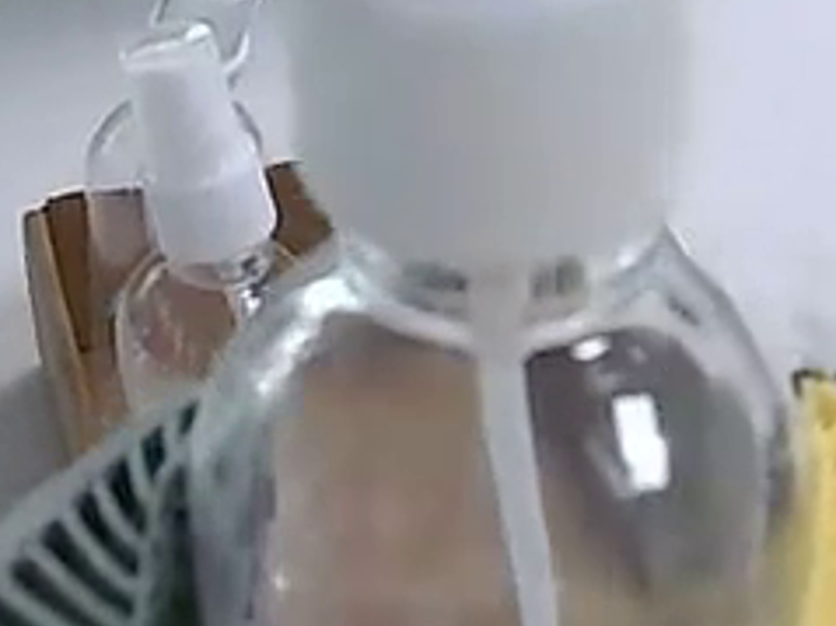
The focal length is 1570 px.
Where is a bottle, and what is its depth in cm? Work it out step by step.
Position in the image: (208, 194)
Edges: (147, 218), (273, 221)
Apparent span = √((273 - 147)² + (221 - 218)²) = 126 px
True span ≈ 2.4 cm
Distance = focal length · true span / apparent span = 1570 · 2.4 / 126 = 29.9 cm
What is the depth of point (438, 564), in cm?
9.6
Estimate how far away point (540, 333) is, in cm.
9.4
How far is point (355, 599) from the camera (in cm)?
9.8
